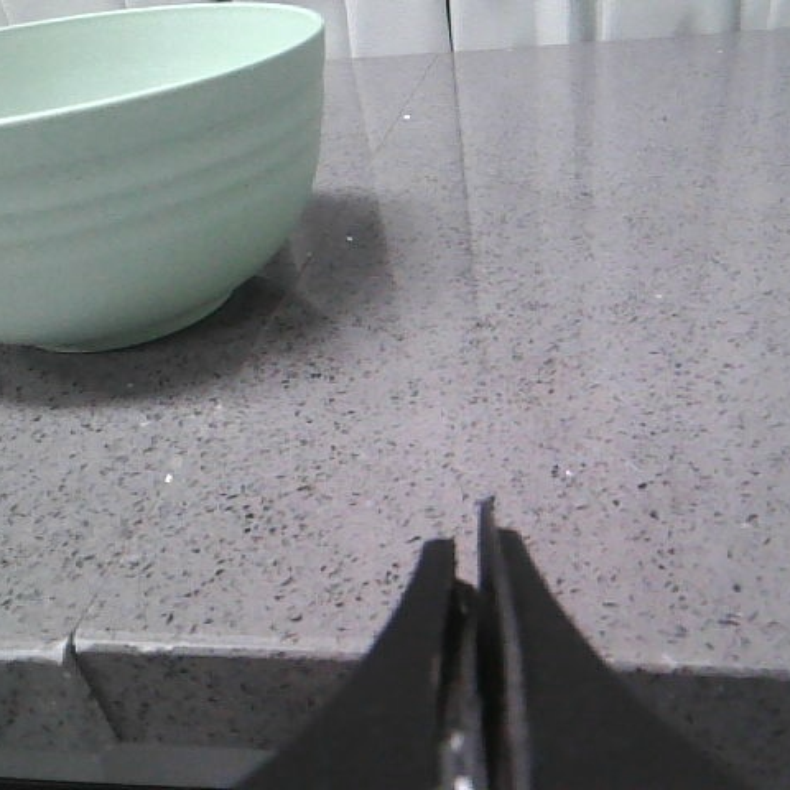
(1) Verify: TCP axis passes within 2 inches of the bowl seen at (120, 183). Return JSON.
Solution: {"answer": false}
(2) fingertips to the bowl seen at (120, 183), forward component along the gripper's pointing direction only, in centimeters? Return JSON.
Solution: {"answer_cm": 13.4}
